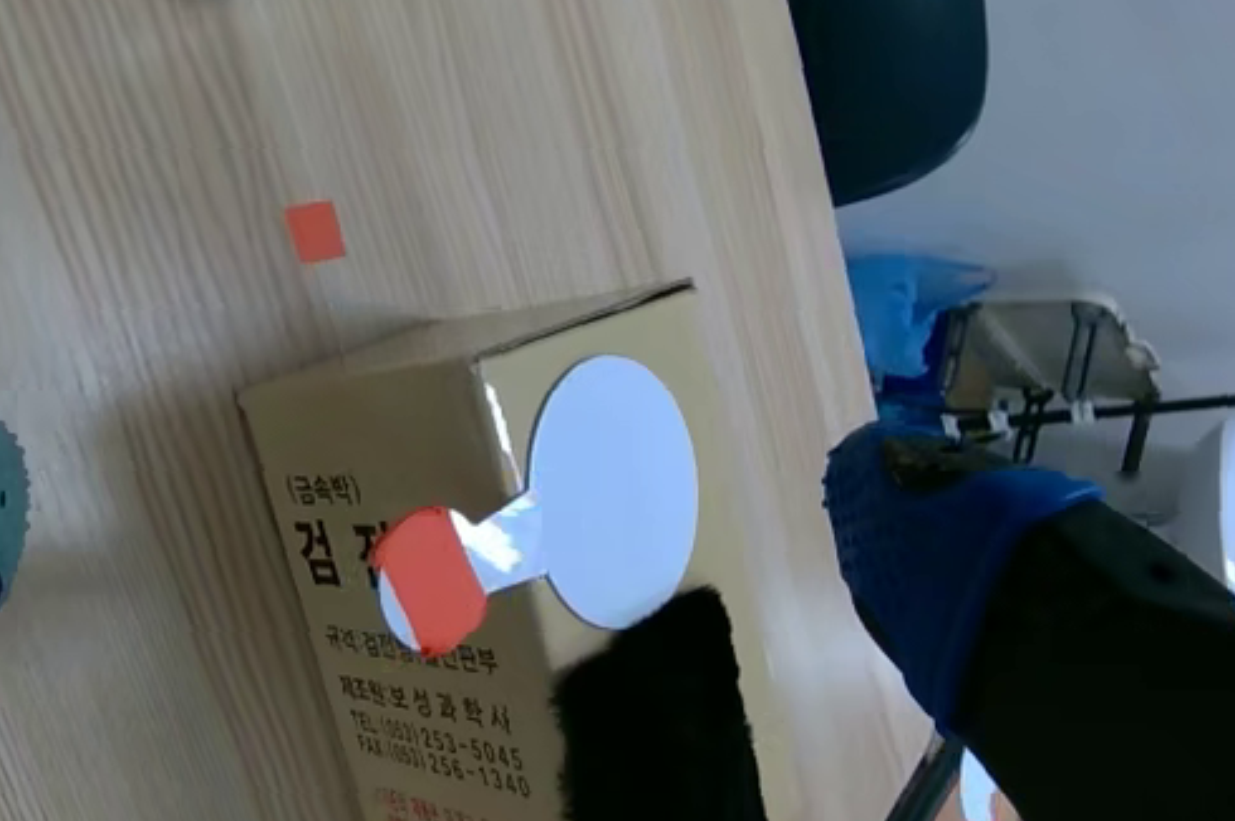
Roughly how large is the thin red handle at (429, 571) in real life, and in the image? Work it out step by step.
Real size ≈ 3.0 cm
Edge pixels: (414, 512), (450, 648)
Size in the image = √((450 - 414)² + (648 - 512)²) = 141 px
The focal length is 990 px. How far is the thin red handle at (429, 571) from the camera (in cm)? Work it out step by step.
Depth = focal length · real size / size in the image = 990 · 3.0 / 141 = 21.1 cm
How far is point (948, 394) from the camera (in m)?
1.97
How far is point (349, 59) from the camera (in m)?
0.34
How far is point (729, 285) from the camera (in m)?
0.51
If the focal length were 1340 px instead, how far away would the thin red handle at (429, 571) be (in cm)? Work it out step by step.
Depth = focal length · real size / size in the image = 1340 · 3.0 / 141 = 28.5 cm
